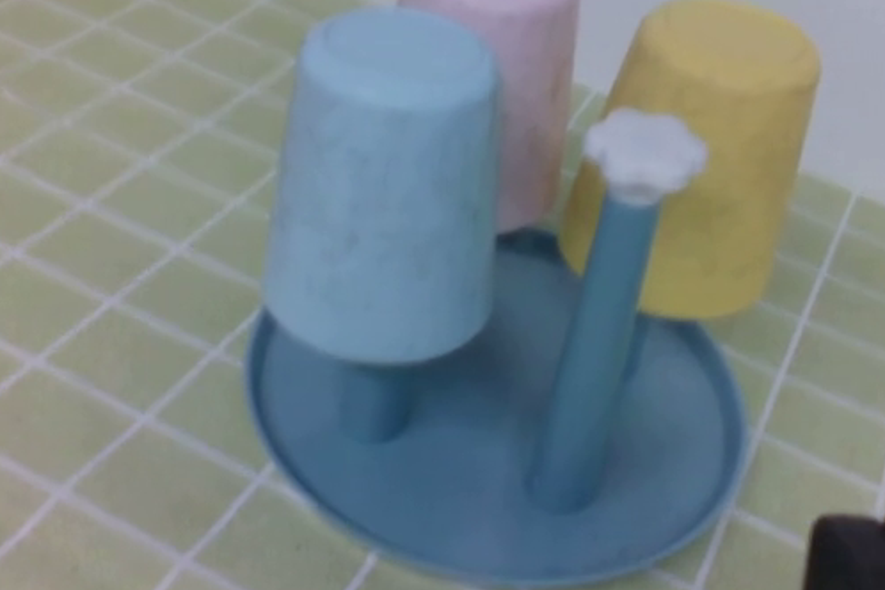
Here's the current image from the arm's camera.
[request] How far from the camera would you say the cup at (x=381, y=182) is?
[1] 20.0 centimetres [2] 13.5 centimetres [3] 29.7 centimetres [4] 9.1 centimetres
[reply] [3] 29.7 centimetres
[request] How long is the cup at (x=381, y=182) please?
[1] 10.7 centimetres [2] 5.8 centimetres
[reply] [1] 10.7 centimetres
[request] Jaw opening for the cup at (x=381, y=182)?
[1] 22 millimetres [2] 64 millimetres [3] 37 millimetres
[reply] [2] 64 millimetres
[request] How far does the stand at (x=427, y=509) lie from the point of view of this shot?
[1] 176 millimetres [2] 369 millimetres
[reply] [2] 369 millimetres
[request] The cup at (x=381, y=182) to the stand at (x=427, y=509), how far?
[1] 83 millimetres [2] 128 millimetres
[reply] [2] 128 millimetres
